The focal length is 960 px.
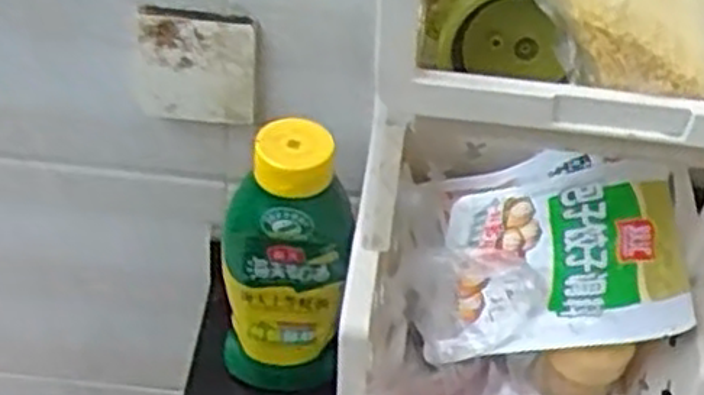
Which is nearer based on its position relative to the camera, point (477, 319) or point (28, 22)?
point (477, 319)

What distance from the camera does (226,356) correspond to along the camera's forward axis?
0.770 metres

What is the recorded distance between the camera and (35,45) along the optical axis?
27.57 inches

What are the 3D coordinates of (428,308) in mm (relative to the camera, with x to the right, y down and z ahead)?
(47, 69, 591)

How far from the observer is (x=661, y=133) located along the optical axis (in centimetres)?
37.1

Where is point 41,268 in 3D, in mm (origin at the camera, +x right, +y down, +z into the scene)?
(-282, 64, 875)

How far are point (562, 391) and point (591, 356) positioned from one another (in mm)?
36

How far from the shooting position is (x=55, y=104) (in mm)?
738

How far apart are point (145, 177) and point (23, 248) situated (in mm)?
156

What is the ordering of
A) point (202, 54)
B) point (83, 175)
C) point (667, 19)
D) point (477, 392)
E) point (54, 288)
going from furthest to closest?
point (54, 288)
point (83, 175)
point (202, 54)
point (477, 392)
point (667, 19)

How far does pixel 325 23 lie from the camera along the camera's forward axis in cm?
70.5

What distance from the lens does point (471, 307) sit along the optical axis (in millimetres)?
581

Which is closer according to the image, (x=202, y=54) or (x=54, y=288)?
(x=202, y=54)

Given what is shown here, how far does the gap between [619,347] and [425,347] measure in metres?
0.115

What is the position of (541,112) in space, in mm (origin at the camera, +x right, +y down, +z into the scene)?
(73, -33, 368)

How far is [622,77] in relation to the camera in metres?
0.367

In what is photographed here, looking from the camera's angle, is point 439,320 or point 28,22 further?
point 28,22

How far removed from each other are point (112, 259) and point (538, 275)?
442 mm

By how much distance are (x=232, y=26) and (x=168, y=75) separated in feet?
0.225

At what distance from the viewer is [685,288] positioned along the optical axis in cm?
51.6

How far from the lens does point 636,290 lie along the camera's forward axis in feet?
1.745

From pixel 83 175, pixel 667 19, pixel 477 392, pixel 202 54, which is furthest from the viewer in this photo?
pixel 83 175

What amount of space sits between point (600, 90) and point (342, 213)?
0.307 meters
